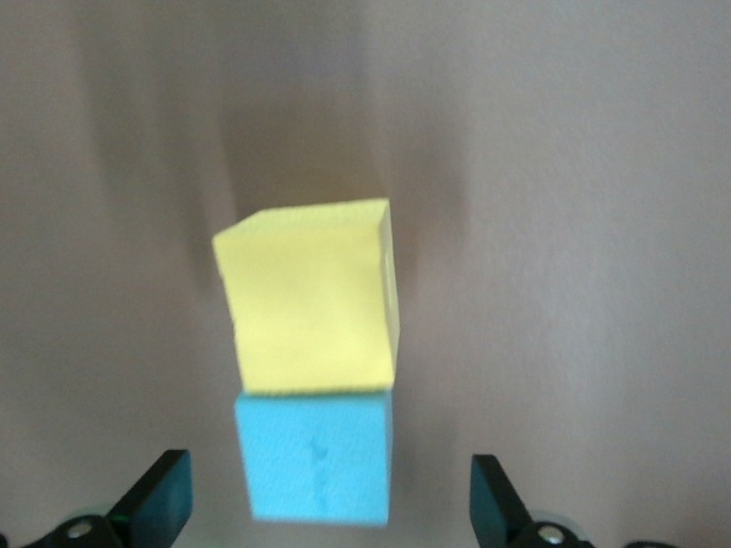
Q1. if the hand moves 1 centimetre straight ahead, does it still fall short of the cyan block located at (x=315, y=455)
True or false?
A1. True

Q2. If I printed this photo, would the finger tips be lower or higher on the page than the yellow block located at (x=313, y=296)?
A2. Lower

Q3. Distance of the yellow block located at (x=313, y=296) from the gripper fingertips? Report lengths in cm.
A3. 6.4

